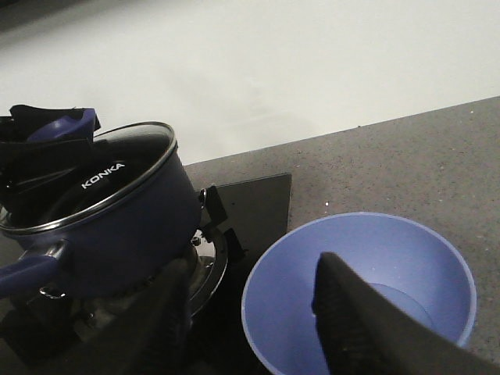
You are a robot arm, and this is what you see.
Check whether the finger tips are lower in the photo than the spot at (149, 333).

No.

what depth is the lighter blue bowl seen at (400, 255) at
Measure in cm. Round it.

30 cm.

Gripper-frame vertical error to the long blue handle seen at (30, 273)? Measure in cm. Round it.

Down 9 cm.

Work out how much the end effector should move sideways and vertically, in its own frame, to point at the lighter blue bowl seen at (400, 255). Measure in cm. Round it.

Right 12 cm, down 9 cm.

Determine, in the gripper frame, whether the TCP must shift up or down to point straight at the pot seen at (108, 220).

Down.

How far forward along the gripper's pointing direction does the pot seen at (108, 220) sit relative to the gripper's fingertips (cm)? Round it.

17 cm.

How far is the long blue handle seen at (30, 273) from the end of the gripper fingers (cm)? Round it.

23 cm.

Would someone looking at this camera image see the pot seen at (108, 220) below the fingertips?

No.

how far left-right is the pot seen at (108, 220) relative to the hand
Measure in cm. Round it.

Left 11 cm.

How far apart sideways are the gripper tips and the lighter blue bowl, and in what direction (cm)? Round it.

Right 12 cm.

